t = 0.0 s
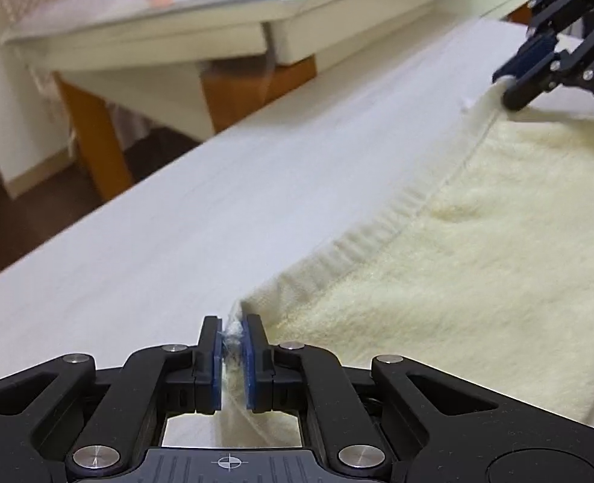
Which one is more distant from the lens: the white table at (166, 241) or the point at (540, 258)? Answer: white table at (166, 241)
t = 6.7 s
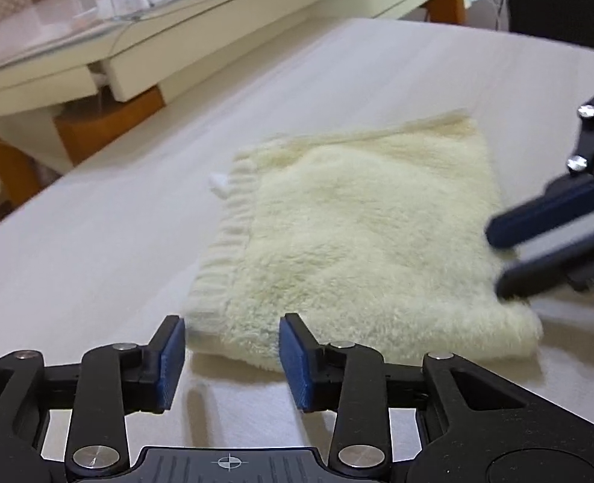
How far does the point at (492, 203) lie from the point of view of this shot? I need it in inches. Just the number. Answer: 8.0
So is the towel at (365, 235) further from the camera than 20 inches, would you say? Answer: No
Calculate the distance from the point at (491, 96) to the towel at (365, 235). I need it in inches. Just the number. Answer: 7.1
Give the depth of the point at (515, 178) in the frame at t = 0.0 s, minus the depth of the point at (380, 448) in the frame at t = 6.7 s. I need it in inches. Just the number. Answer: 6.4
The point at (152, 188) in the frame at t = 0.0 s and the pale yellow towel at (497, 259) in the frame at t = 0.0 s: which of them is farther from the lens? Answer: point at (152, 188) in the frame at t = 0.0 s
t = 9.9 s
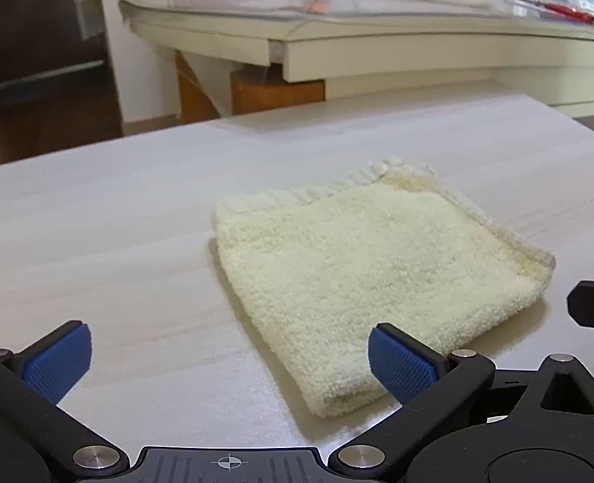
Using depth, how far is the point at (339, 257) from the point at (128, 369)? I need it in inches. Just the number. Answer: 4.4
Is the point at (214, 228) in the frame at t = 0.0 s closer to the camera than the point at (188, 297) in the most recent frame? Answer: No
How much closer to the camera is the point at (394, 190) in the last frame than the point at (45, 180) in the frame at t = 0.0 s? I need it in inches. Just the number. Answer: 53.4
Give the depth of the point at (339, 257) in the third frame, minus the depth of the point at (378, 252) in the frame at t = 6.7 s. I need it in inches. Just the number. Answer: 1.1
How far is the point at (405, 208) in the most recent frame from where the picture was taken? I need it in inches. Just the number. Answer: 9.9
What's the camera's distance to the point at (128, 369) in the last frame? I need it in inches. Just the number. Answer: 7.2
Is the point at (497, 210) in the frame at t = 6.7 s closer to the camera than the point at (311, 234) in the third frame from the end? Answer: Yes
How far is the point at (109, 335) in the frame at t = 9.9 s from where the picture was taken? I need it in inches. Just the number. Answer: 7.7
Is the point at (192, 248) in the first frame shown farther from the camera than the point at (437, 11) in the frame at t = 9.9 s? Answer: No
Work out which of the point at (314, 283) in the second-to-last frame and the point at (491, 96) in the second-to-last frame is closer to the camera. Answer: point at (314, 283) in the second-to-last frame
